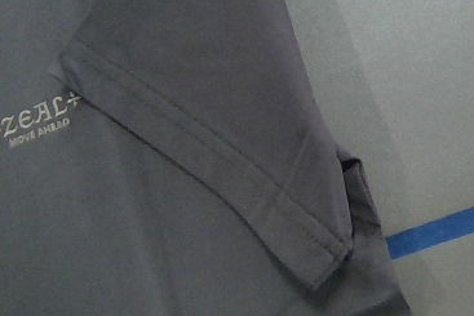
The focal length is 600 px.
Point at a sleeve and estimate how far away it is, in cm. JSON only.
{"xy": [184, 49], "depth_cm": 28.7}
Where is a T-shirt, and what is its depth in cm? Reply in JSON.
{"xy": [146, 254], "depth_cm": 27.6}
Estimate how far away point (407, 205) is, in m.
0.255
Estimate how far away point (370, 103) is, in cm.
26.4
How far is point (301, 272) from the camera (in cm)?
24.5
